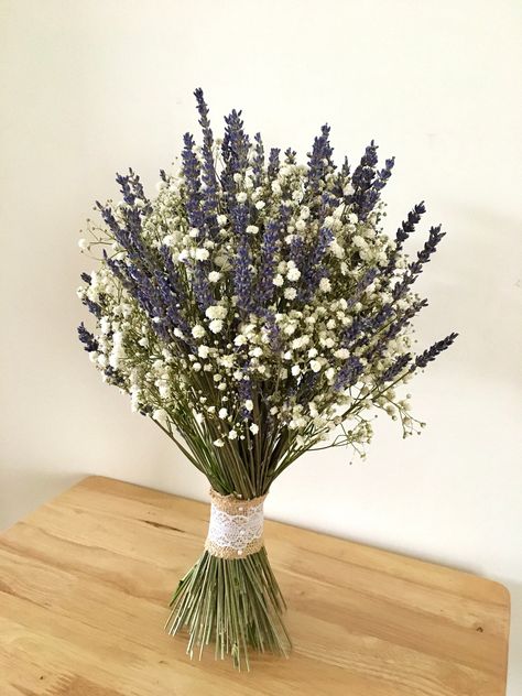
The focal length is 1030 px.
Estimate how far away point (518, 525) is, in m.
0.939
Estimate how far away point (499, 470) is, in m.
0.932
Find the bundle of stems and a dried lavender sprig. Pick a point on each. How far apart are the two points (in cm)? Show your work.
Bundle of stems: pixel (254, 332), depth ≈ 70.1 cm
Dried lavender sprig: pixel (207, 165), depth ≈ 69.8 cm
Difference in the image plane ≈ 11.8 cm
Depth difference = 70.1 − 69.8 = 0.3 cm
Total distance = √(difference in the image plane² + depth difference²) = √(11.8² + 0.3²) = 11.8 cm
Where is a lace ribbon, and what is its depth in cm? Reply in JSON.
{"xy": [235, 526], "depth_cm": 80.0}
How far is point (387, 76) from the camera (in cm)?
88.6
